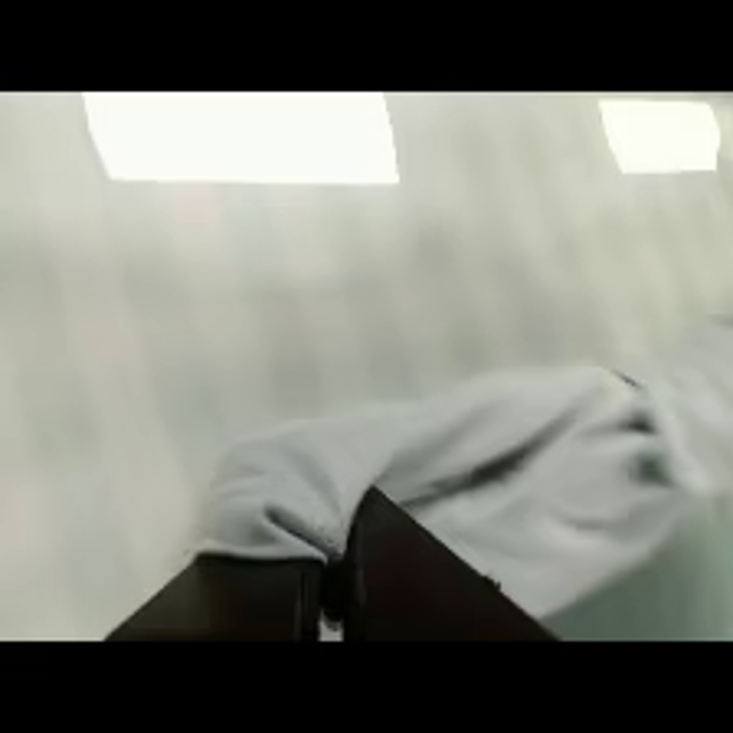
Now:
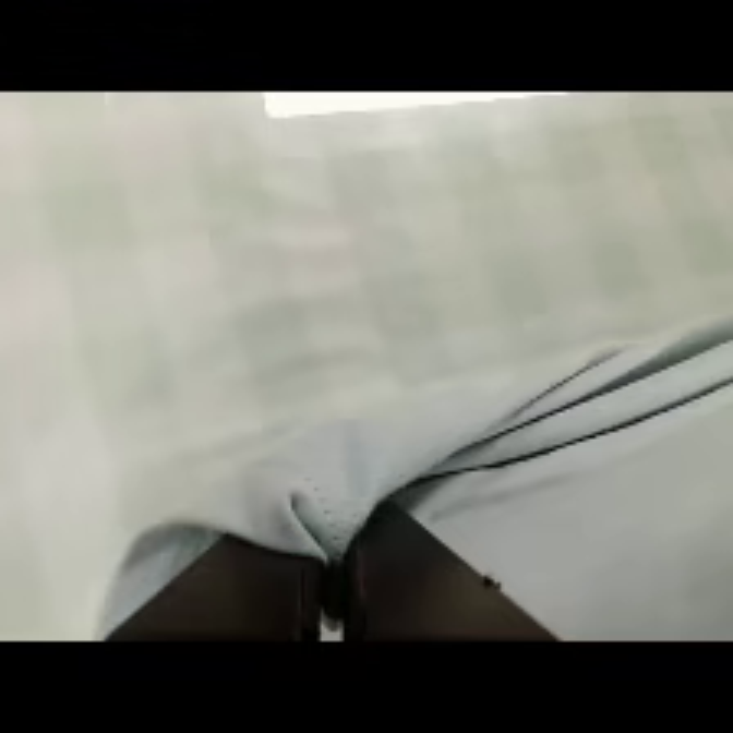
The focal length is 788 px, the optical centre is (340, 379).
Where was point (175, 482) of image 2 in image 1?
out of view
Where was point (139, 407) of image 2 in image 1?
out of view
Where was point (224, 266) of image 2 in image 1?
out of view
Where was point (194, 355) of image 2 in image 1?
out of view
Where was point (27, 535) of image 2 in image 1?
out of view
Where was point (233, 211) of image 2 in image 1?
out of view
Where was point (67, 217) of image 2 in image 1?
out of view
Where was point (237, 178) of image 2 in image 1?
out of view
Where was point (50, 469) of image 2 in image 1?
out of view
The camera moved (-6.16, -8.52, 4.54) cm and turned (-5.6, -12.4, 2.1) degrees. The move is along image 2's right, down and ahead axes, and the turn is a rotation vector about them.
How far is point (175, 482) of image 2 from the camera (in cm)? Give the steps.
In image 1: out of view, so can't triangulate
Depth by eye ≈ 36.4 cm
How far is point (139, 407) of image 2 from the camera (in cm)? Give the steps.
In image 1: out of view, so can't triangulate
Depth by eye ≈ 36.9 cm
